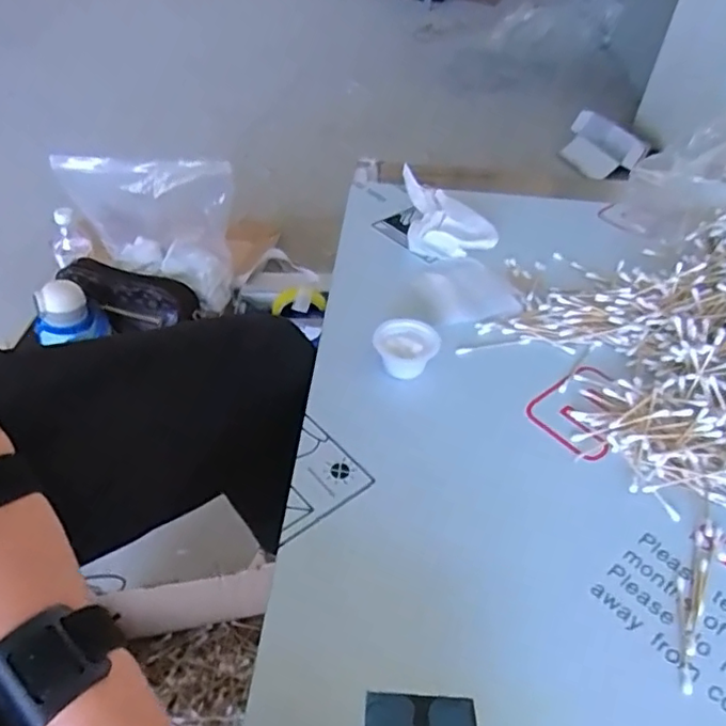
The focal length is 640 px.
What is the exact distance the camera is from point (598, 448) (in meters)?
0.48

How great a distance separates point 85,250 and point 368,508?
0.94m

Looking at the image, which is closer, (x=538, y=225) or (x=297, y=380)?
(x=297, y=380)

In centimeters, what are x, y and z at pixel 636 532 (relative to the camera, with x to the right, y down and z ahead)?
(18.6, 11.5, 43.3)

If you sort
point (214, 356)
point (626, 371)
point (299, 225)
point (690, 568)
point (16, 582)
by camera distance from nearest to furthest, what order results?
point (16, 582), point (690, 568), point (626, 371), point (214, 356), point (299, 225)

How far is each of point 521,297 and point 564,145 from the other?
4.801 ft

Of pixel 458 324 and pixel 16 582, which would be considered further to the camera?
pixel 458 324

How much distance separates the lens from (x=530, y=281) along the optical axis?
0.63 meters

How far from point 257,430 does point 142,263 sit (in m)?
0.64

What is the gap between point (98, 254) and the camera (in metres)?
1.19

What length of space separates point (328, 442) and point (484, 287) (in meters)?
0.24

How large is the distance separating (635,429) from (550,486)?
79mm

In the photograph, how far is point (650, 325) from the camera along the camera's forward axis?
0.56 meters

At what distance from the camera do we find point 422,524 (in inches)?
17.88

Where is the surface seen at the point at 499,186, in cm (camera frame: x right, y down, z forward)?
(16.9, -22.0, 79.4)

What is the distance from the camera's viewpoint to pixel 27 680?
23.4 cm

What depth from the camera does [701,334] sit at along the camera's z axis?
0.52 m

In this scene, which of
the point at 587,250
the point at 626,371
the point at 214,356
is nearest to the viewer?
the point at 626,371

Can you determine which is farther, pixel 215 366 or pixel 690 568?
pixel 215 366

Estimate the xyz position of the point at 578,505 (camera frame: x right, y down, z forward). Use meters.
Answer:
(0.152, 0.101, 0.451)

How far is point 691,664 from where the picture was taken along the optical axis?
1.217 ft

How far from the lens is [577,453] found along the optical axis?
485 millimetres

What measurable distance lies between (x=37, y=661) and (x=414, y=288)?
0.47 meters
